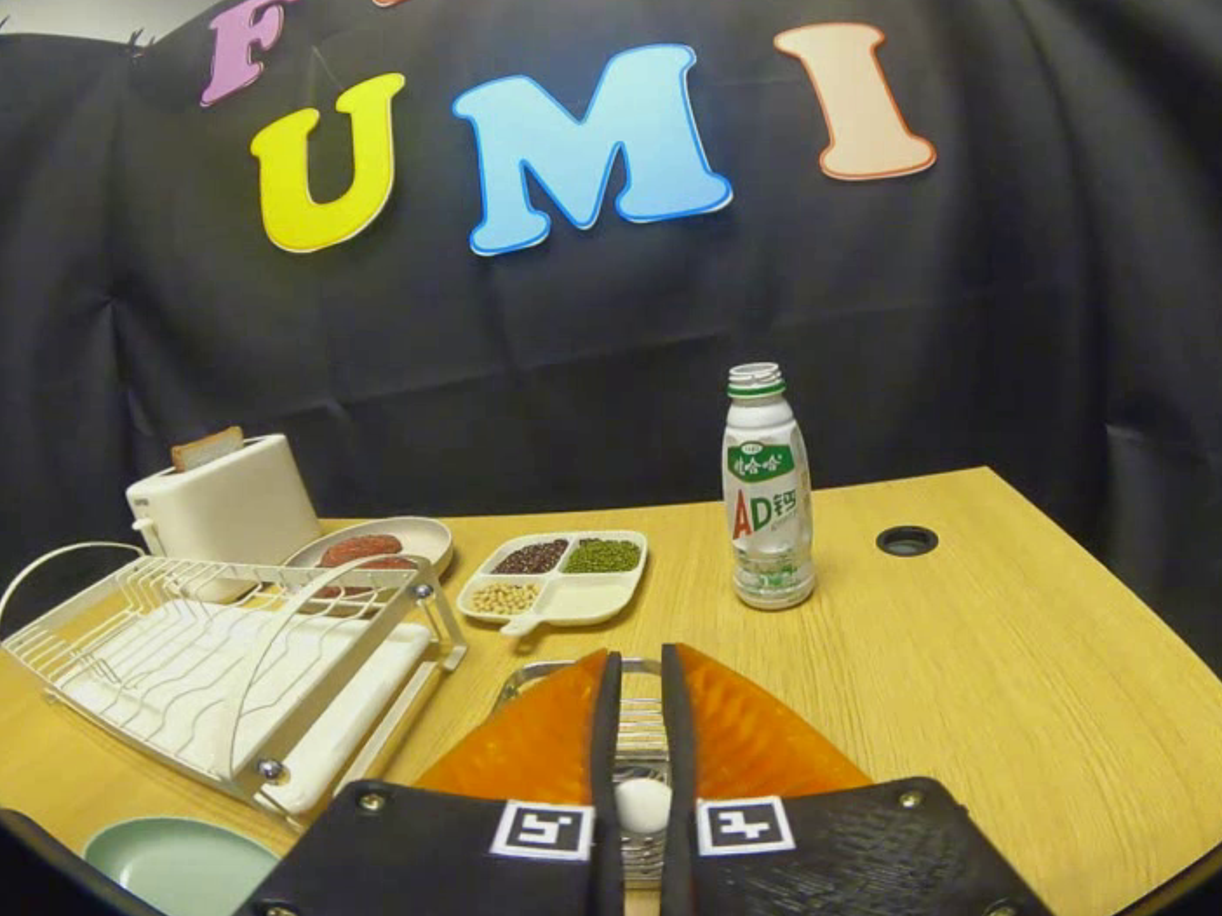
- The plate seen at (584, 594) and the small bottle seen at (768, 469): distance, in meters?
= 0.198
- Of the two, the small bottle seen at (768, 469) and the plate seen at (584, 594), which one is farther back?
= plate
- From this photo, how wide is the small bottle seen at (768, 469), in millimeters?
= 60
